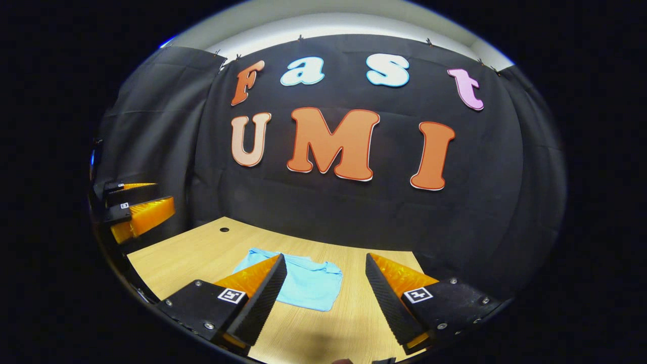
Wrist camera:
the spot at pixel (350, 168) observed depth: 55.6 centimeters.
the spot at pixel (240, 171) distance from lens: 68.2 centimeters.
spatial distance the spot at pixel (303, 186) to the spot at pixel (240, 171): 32.3 centimeters.
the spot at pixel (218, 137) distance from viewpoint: 65.7 centimeters.
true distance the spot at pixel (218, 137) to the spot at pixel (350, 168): 66.4 centimeters.
